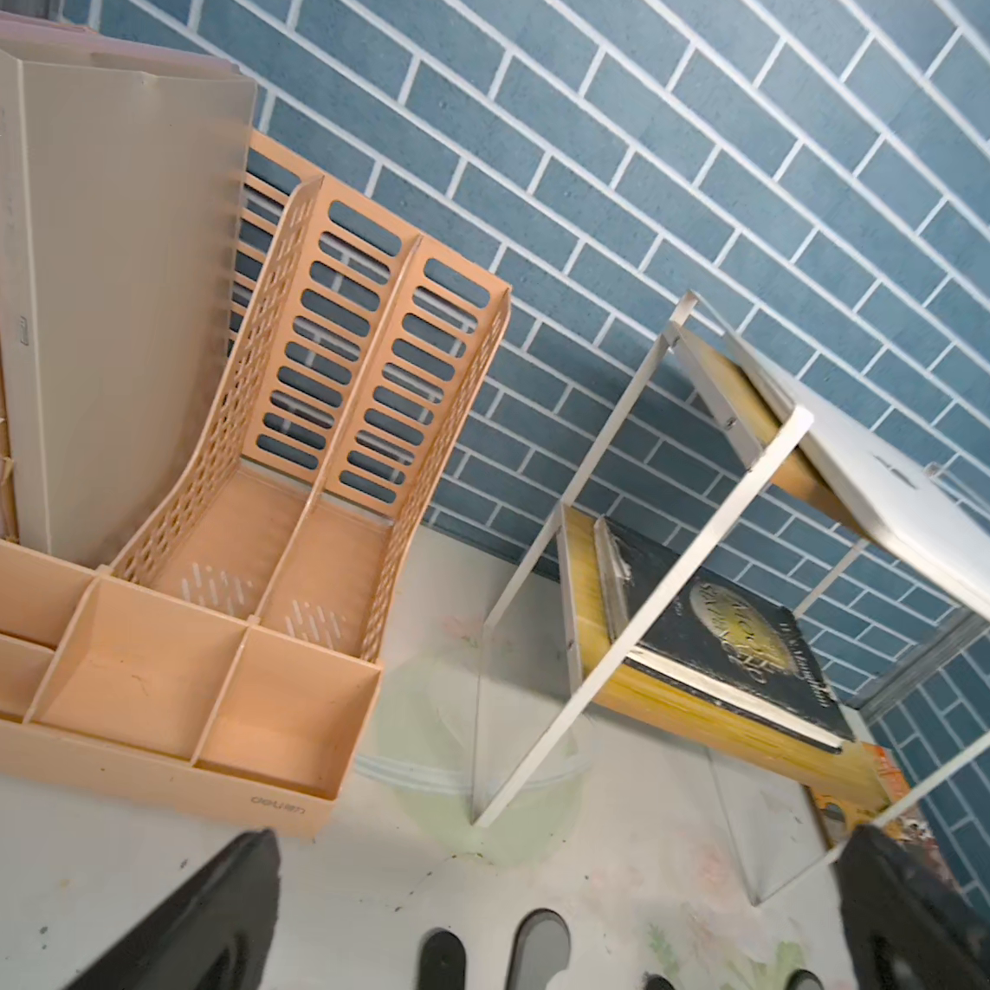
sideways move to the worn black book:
Right by 12.1 centimetres
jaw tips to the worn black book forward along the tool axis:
27.8 centimetres
